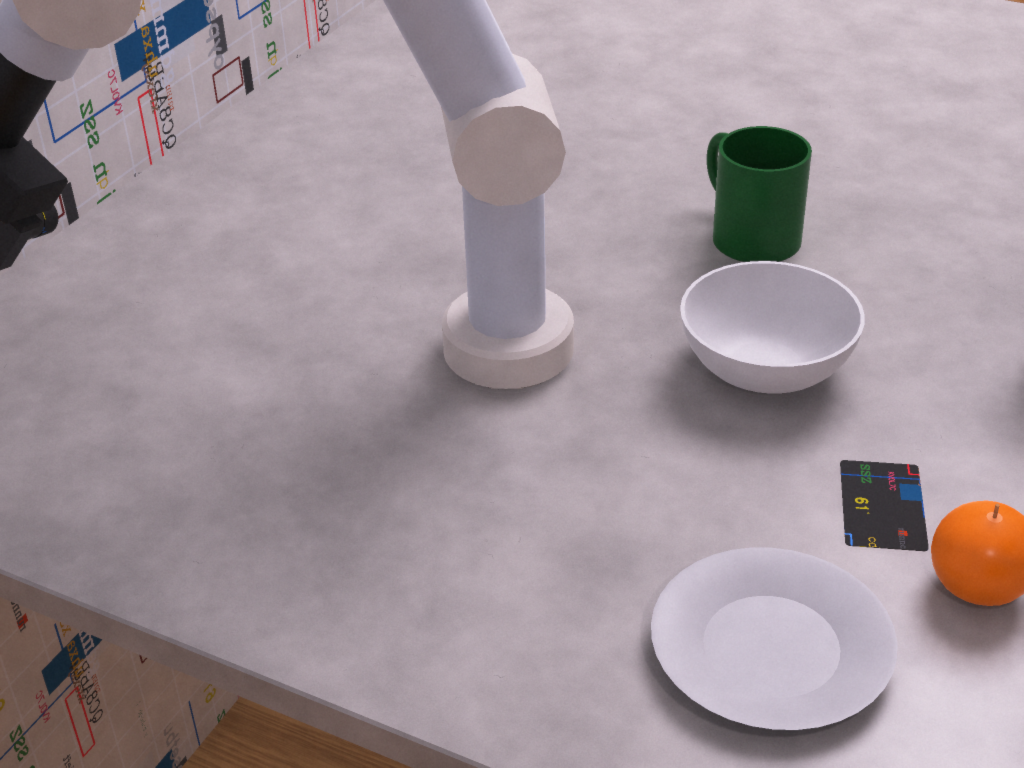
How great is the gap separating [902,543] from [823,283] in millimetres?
244

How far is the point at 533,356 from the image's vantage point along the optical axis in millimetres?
1110

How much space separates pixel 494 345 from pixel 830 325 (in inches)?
10.19

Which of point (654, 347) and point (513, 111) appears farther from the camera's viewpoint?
point (654, 347)

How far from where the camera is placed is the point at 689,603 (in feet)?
3.073

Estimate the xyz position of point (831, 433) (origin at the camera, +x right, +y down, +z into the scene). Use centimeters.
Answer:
(23.0, 3.6, 108.0)

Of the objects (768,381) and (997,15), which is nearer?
(768,381)

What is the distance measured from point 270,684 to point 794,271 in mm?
518

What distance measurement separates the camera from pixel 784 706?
2.860ft

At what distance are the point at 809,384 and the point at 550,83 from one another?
0.562 meters

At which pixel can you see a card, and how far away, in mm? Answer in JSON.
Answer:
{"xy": [883, 505], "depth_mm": 1017}

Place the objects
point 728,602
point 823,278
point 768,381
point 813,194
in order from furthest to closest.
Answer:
1. point 813,194
2. point 823,278
3. point 768,381
4. point 728,602

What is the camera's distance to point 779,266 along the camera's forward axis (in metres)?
1.161

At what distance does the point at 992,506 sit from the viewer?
928mm

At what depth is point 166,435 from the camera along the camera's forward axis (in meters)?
1.096

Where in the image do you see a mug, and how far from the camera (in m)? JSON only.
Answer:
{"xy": [759, 197], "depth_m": 1.215}

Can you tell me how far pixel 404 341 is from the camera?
118.0cm

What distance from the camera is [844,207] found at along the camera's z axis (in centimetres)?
132.1

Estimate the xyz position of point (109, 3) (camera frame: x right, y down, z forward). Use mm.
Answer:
(-243, -230, 904)
